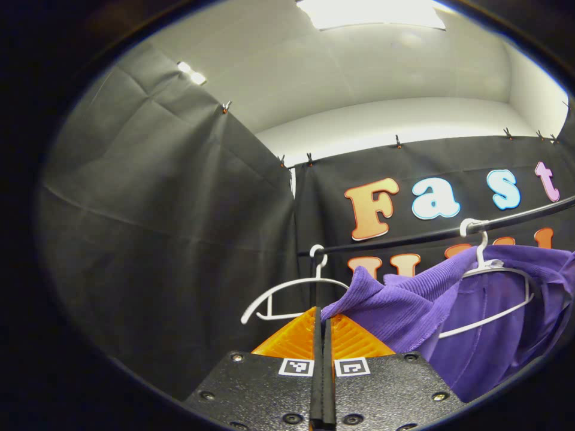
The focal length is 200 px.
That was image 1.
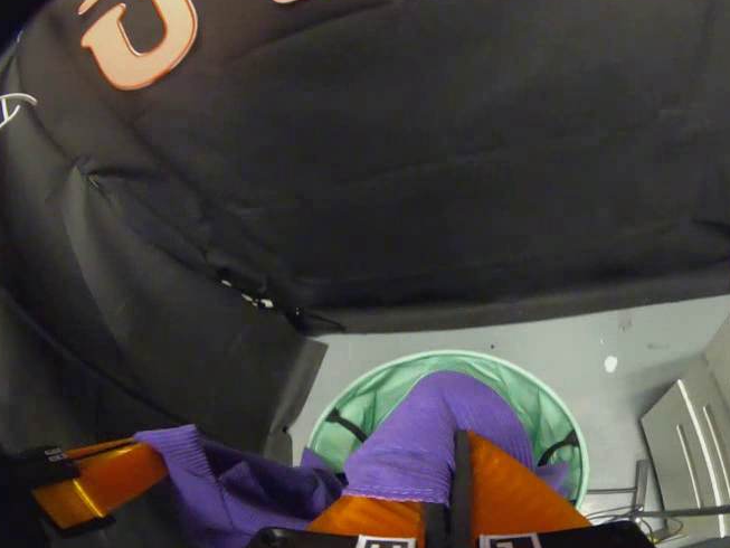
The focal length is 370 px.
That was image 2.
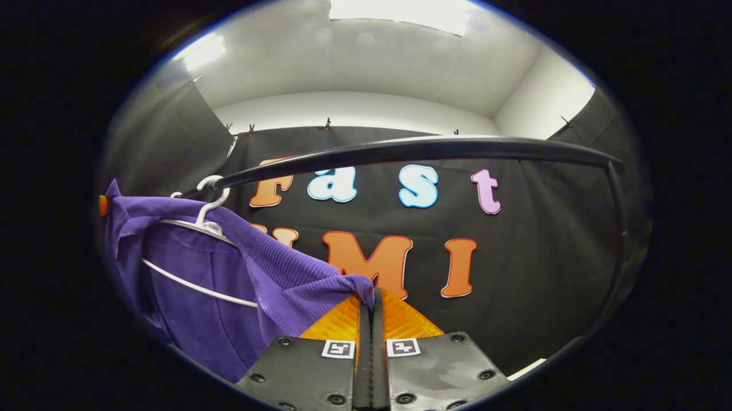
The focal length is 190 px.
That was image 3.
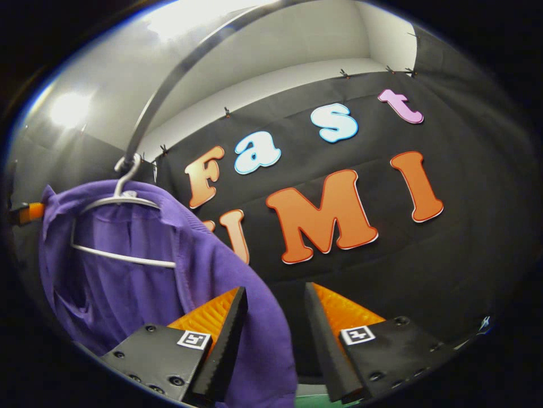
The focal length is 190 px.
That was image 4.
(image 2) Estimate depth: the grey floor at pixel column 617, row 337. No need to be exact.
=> 74 centimeters
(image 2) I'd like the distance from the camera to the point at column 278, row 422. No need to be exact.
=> 108 centimeters
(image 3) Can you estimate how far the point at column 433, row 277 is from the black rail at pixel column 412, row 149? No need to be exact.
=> 73 centimeters
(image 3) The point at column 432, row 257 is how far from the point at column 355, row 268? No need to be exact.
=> 33 centimeters
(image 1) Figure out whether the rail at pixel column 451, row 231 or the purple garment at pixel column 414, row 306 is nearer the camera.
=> the purple garment
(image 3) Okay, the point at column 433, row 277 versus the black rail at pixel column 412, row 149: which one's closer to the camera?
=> the black rail at pixel column 412, row 149
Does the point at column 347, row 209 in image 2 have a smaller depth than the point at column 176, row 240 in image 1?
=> no
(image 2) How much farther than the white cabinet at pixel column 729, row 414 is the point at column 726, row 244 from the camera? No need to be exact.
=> 35 centimeters
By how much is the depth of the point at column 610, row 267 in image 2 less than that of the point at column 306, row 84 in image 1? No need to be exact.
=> 70 centimeters
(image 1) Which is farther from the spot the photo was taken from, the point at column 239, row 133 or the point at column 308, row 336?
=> the point at column 239, row 133
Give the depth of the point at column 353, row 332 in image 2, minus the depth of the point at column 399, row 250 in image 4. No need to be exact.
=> 65 centimeters
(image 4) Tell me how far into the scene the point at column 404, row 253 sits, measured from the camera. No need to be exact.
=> 47 centimeters
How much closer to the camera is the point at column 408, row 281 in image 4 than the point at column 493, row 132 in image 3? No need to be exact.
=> 140 centimeters
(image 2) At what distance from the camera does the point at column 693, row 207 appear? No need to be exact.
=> 56 centimeters
